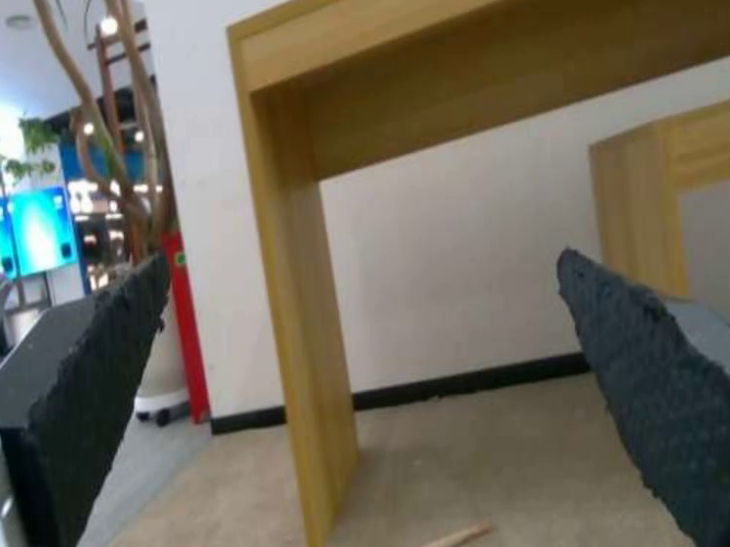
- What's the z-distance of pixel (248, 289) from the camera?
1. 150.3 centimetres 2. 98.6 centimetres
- 1.
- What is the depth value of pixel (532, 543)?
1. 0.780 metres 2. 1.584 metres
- 1.
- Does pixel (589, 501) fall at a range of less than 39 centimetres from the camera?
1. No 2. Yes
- 1.
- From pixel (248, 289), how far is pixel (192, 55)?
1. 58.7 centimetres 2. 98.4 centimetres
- 1.
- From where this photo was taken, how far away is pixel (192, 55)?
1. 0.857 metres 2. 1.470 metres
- 2.
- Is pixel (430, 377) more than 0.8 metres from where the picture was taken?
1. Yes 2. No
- 1.
